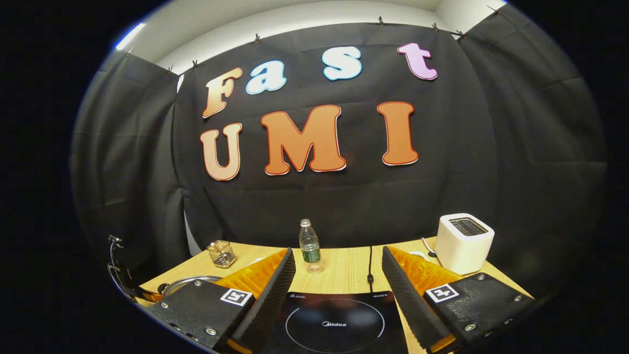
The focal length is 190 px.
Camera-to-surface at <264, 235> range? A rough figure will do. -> 90 cm.
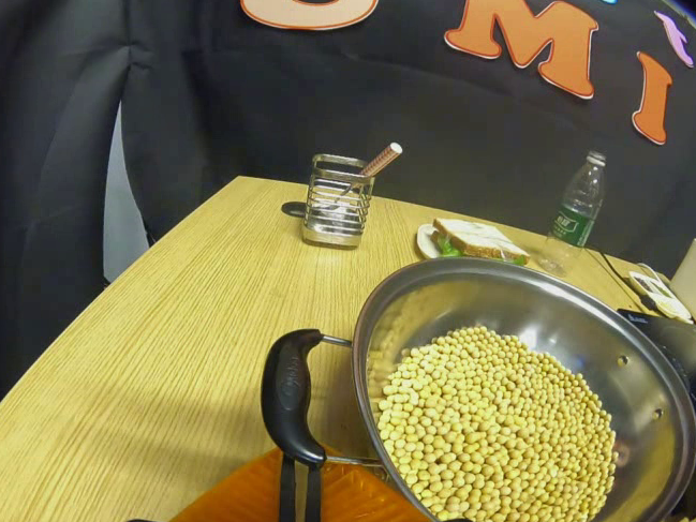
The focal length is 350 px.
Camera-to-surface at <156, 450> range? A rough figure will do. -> 15 cm.
